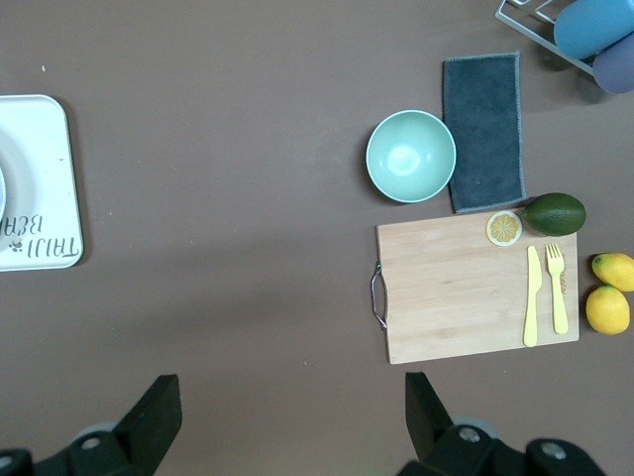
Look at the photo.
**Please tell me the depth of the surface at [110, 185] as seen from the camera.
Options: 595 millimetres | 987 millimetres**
595 millimetres

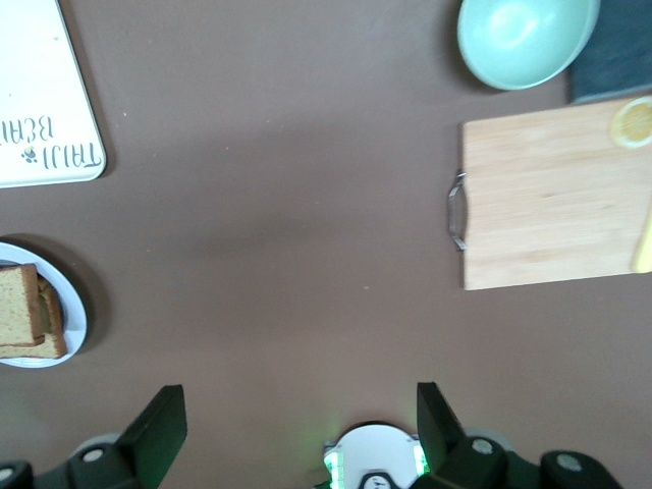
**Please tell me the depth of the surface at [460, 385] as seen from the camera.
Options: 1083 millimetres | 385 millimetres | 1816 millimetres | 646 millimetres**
646 millimetres

